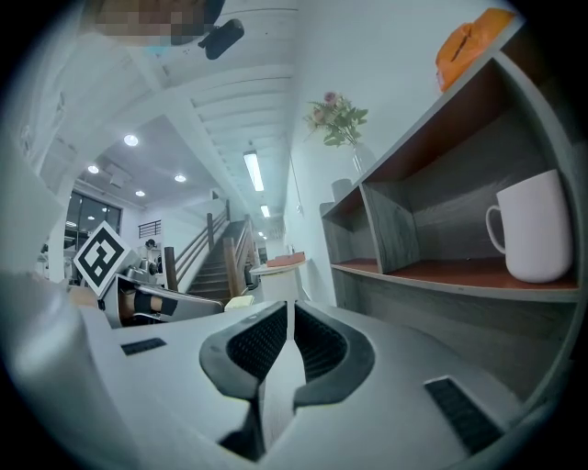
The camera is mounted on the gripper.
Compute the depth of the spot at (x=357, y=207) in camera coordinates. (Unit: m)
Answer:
0.485 m
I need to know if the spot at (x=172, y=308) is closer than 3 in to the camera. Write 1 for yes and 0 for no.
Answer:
0
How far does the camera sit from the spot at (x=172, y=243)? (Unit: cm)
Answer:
257.4 cm
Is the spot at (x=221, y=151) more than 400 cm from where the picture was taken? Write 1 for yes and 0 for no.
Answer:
0
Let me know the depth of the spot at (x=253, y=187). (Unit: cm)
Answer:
342.2 cm
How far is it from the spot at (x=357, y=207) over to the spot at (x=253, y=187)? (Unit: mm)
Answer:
3382 mm
